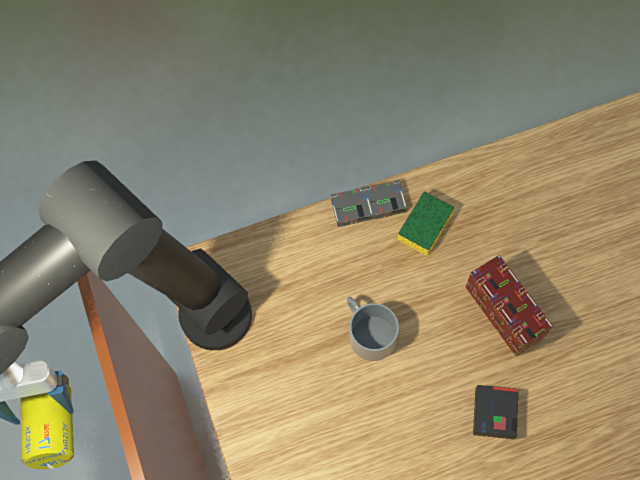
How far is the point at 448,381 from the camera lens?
1677 millimetres

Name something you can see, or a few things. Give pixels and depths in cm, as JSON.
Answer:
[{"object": "mug", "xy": [372, 330], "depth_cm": 171.2}, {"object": "sponge", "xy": [425, 223], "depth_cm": 175.0}]

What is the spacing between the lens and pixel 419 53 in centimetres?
294.1

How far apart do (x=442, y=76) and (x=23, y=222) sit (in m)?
1.368

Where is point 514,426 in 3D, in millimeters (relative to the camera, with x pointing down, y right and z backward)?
(327, 341, -1614)

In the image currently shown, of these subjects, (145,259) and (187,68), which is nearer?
(145,259)

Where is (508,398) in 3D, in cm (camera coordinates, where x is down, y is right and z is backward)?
(28.1, 33.4, -163.2)

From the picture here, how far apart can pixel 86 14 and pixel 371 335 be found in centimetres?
183.2

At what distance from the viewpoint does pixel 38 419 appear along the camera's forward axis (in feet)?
4.597

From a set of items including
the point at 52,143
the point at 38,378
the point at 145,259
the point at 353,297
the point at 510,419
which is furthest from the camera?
the point at 52,143

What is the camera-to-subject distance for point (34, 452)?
137.7 cm

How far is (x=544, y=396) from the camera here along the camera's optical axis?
166.2cm

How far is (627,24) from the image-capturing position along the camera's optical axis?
2955 mm

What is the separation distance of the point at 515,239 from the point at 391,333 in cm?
30.6

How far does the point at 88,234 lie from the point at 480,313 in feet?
2.846

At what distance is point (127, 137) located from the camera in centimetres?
286.6

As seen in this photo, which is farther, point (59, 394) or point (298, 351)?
point (298, 351)

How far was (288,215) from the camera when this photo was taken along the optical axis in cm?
180.5
